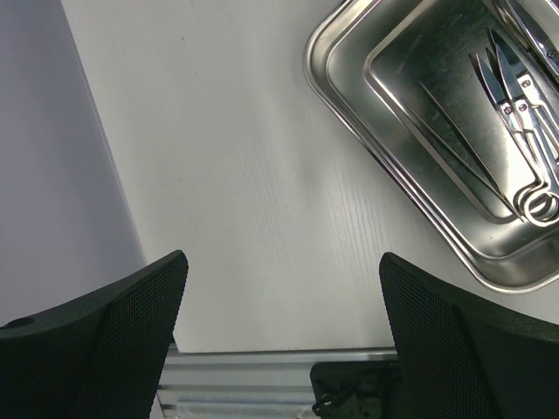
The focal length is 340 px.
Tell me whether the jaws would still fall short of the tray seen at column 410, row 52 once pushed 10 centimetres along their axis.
yes

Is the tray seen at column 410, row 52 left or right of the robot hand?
right

